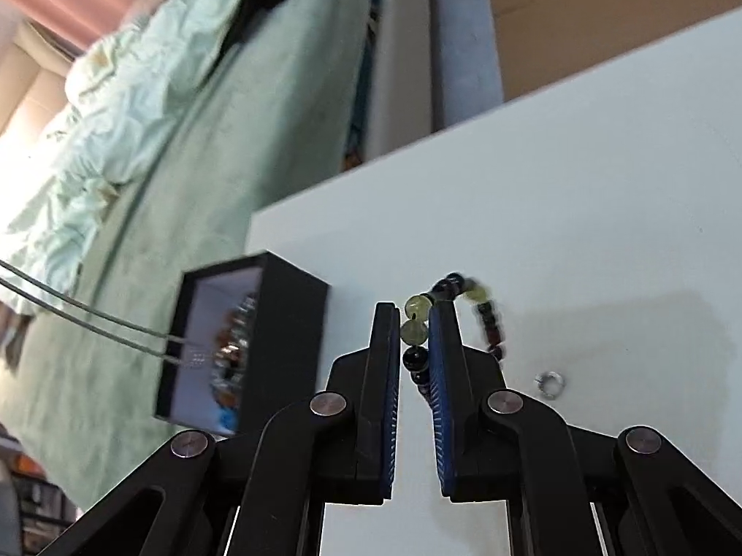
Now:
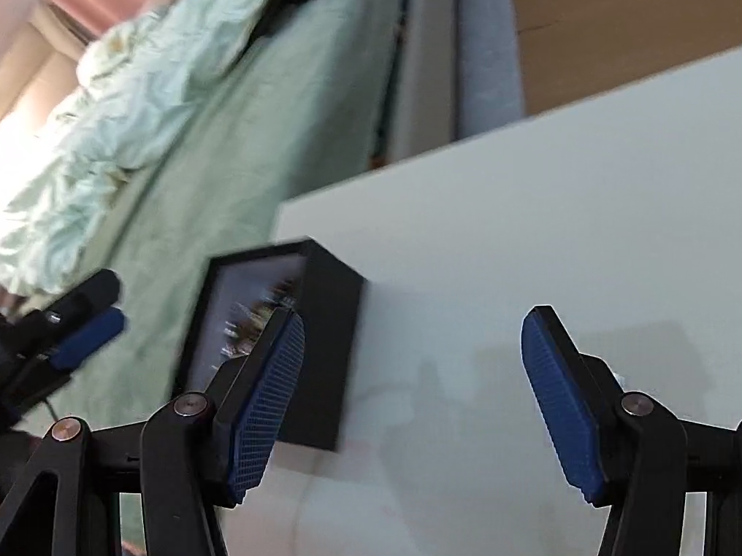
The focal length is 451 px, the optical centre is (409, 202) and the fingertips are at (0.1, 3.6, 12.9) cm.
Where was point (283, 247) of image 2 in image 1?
[246, 260]
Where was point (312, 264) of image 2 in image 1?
[269, 276]
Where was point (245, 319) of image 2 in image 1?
[223, 330]
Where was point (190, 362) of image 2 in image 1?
[173, 373]
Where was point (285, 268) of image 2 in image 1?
[247, 280]
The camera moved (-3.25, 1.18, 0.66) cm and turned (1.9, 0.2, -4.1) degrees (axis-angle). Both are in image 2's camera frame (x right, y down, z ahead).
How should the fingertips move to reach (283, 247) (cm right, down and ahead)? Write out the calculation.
In image 1: (246, 260)
Lens distortion: too large to triangulate
Depth ≈ 26.5 cm
Right of the camera ≈ -7.6 cm
Down from the camera ≈ 2.8 cm
Offset = (right, down, depth) - fingertips = (-7.6, 2.8, 26.5) - (0.1, 3.6, 12.9) = (-7.7, -0.8, 13.6) cm
Between the fingers? no
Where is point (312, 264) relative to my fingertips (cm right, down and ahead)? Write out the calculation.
In image 1: (269, 276)
Lens distortion: too large to triangulate
Depth ≈ 24.8 cm
Right of the camera = (x - centre x) · depth / focal length = (312 - 409) · 24.8 / 451 = -5.3 cm
Down from the camera = (y - centre y) · depth / focal length = (264 - 202) · 24.8 / 451 = 3.4 cm
Offset = (right, down, depth) - fingertips = (-5.3, 3.4, 24.8) - (0.1, 3.6, 12.9) = (-5.4, -0.2, 11.9) cm
Between the fingers? no
